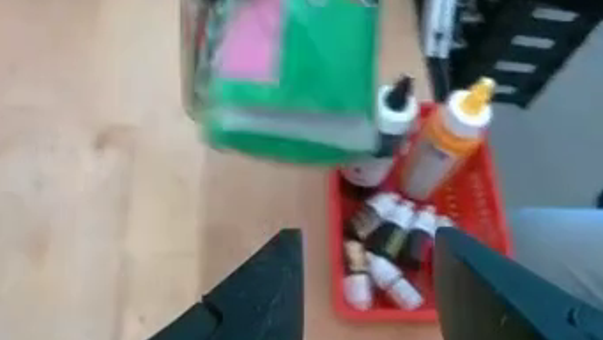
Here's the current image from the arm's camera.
Q: is the surface at [241, 78] closer than 9 cm to the camera
a) Yes b) No
A: b
Q: Between the surface at [241, 78] and the surface at [52, 73], how far is it?
a) 7.4 cm b) 15.1 cm c) 30.9 cm d) 3.6 cm
A: c
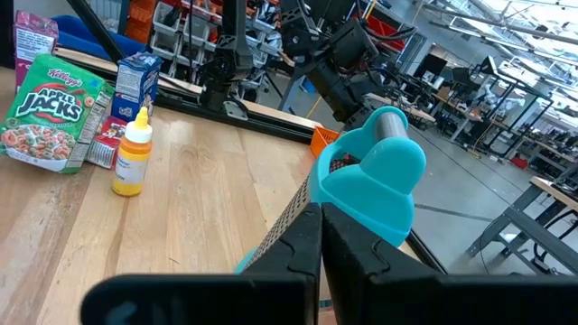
Q: is the surface at [37, 221] closer than 17 cm to the camera
a) No b) Yes
A: a
Q: Between the surface at [37, 221] and the surface at [435, 84], how far is it?
a) 1015.9 cm b) 306.9 cm c) 558.4 cm d) 1848.1 cm
A: c
